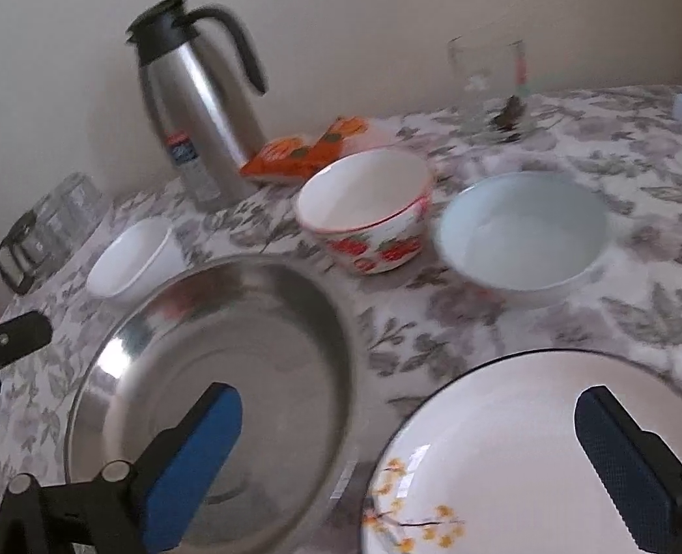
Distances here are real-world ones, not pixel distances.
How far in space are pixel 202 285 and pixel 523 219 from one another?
249 mm

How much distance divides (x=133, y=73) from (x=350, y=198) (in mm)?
493

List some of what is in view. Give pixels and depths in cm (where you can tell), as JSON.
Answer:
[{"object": "white flowered plate", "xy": [526, 501], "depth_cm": 16.7}, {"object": "pale blue bowl", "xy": [520, 234], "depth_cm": 26.8}, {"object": "clear glass", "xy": [487, 83]}, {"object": "strawberry bowl", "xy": [364, 213]}]

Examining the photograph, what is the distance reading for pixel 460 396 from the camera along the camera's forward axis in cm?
20.2

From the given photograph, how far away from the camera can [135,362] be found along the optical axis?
281 millimetres

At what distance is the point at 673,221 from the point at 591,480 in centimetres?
22.8

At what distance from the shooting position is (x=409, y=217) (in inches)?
10.89

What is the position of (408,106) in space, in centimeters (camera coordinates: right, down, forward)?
(9.3, -25.1, 54.5)

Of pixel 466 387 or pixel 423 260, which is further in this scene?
pixel 423 260

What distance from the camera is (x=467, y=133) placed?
417 millimetres

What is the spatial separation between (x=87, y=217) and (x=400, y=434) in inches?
26.62

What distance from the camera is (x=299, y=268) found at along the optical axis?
0.865 ft

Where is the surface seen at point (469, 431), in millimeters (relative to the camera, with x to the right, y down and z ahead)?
(68, 85, 198)

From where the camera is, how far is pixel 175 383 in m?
0.273

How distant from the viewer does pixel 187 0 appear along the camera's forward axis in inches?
18.16

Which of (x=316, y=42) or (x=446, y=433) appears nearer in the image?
(x=446, y=433)

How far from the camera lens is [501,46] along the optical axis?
0.325 m

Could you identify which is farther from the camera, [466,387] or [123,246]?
[123,246]
